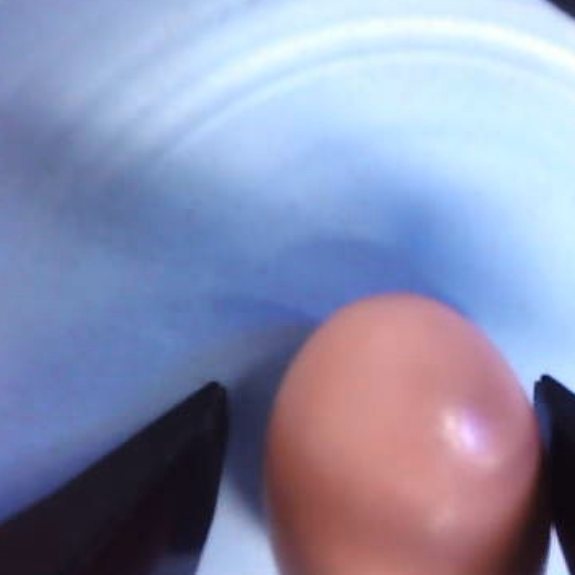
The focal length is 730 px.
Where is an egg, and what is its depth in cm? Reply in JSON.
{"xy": [405, 464], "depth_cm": 9.8}
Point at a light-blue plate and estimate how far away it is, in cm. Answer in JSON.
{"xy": [271, 88], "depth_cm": 14.7}
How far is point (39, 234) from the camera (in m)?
0.131
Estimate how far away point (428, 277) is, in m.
0.153
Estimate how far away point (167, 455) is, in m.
0.097
